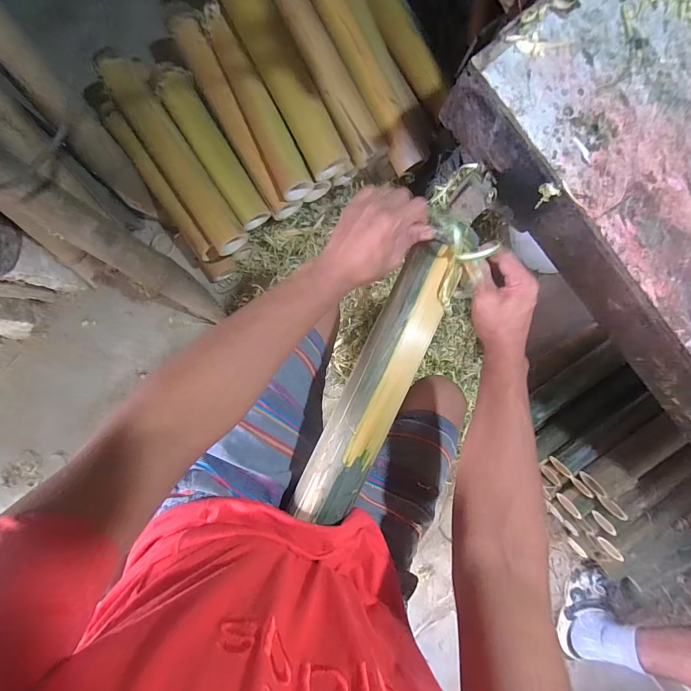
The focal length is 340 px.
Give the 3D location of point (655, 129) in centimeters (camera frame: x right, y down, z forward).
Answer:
(39.3, -27.2, 43.9)

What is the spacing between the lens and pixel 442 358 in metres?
0.837

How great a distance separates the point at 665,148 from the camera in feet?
1.445

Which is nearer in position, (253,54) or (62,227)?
(62,227)

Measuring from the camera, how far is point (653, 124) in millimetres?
439

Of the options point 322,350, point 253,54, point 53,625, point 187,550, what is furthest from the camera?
point 253,54

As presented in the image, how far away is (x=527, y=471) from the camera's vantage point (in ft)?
1.119

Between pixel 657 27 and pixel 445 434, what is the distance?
23.90 inches

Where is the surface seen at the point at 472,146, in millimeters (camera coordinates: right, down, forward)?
(189, -294, 516)

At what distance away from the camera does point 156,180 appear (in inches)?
30.80

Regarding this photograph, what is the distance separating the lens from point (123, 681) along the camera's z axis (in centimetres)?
16.3

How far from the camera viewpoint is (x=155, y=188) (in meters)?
0.800

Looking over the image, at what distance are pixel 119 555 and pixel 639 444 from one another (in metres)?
1.028

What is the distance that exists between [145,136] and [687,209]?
37.25 inches

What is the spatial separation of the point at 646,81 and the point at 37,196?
2.891 feet

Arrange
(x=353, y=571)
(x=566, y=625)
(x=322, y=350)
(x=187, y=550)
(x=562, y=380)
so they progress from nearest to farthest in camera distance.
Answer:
(x=187, y=550), (x=353, y=571), (x=322, y=350), (x=562, y=380), (x=566, y=625)

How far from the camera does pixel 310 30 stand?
659 mm

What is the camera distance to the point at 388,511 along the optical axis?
47.0cm

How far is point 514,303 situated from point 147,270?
0.682 meters

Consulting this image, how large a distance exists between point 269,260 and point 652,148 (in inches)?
28.96

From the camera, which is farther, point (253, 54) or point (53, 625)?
point (253, 54)

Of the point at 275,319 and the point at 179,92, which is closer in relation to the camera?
the point at 275,319

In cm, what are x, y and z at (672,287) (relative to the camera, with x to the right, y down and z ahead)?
(42.8, -7.4, 44.5)
